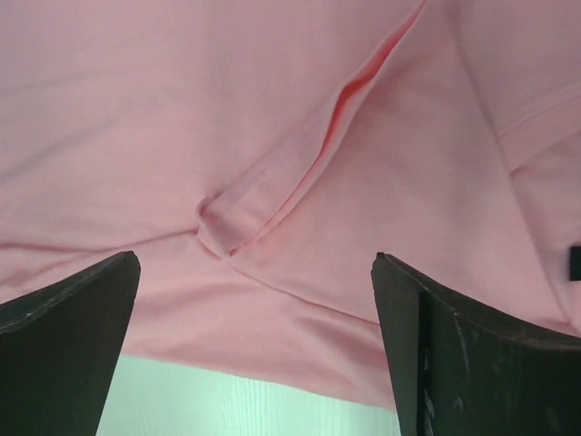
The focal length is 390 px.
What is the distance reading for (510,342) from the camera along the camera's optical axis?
6.7 cm

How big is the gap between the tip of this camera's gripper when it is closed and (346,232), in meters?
0.09

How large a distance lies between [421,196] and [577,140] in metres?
0.07

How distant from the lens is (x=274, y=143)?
22.7cm

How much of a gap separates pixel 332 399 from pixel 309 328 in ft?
0.18

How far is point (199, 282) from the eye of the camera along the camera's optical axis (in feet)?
0.92

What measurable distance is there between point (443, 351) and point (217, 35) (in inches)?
8.02

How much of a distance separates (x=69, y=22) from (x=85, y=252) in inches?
6.97

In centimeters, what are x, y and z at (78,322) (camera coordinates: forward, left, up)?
(10.1, 5.7, -2.8)

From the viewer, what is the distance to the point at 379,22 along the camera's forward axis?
0.19 m

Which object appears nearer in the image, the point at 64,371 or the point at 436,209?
the point at 64,371

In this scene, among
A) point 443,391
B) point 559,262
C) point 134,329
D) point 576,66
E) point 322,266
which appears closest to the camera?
point 443,391

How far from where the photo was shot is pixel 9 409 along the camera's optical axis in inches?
2.93

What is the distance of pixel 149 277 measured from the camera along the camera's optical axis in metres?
0.30

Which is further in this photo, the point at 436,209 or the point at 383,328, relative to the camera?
the point at 436,209

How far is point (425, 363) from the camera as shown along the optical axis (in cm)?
9.8

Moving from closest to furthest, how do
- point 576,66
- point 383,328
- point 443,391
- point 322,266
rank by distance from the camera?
1. point 443,391
2. point 383,328
3. point 576,66
4. point 322,266

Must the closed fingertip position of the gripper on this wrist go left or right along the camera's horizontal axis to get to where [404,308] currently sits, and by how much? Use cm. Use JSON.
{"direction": "right", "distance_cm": 4.8}

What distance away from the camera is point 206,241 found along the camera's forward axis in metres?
0.27

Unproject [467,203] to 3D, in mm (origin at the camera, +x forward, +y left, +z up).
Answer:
(199, -88, 7)

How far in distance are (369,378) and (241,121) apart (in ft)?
0.59

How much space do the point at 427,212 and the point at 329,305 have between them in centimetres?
8.3

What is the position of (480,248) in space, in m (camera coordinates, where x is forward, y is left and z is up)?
(0.203, -0.096, -0.015)

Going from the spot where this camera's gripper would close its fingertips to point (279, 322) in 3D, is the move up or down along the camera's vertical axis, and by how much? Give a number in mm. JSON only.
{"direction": "down", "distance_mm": 54}

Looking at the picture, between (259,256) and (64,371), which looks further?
(259,256)

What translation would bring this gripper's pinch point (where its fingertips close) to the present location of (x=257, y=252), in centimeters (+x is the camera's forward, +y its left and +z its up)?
(10.5, 0.6, -0.5)

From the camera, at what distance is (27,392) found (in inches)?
3.16
